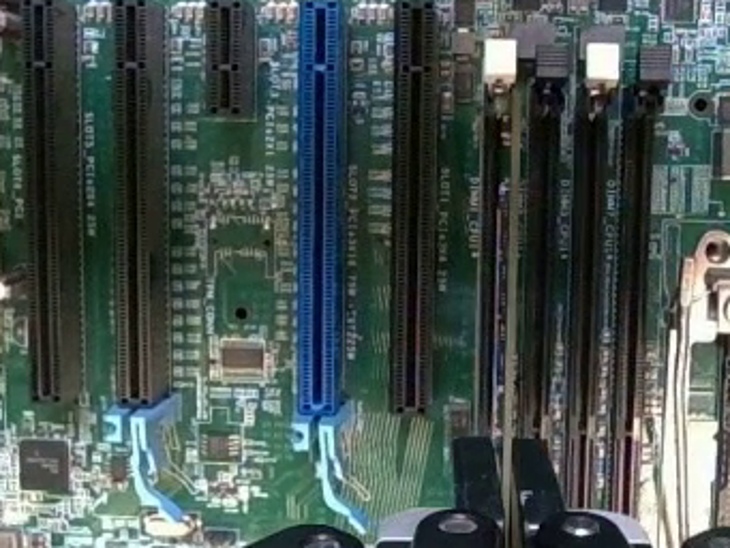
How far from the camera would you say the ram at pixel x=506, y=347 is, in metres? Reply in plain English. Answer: The ram at pixel x=506, y=347 lies at roughly 0.187 m from the camera.
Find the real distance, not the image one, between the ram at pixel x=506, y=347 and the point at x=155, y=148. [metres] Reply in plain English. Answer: Straight-line distance, the ram at pixel x=506, y=347 to the point at x=155, y=148: 0.090 m.
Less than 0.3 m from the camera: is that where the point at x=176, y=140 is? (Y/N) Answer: Y
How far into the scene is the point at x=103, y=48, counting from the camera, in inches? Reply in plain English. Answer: Measured from the camera, the point at x=103, y=48 is 7.6 in away.
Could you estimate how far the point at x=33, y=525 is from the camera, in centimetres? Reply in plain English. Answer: The range from the camera to the point at x=33, y=525 is 21.2 cm.
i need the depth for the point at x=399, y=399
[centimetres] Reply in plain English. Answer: The point at x=399, y=399 lies at roughly 18.8 cm from the camera.
